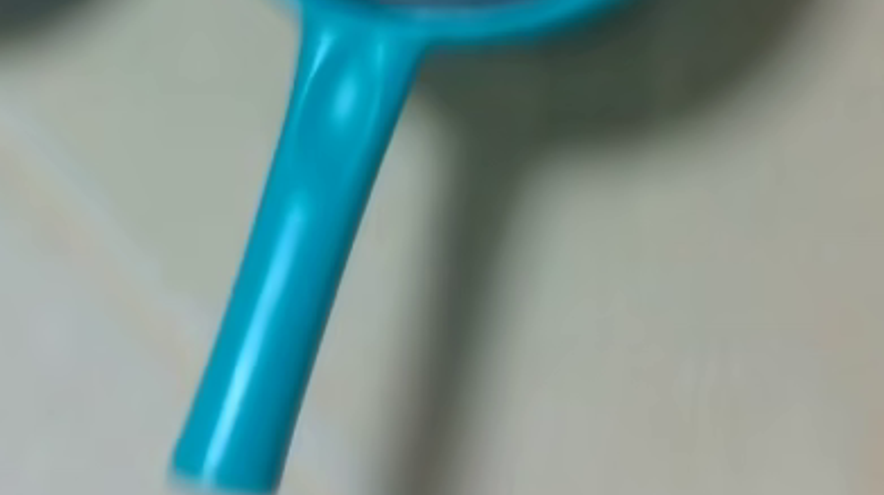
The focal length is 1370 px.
- From the wrist camera view, how far is the handle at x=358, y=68 from the fingertips?
- approx. 10.0 centimeters
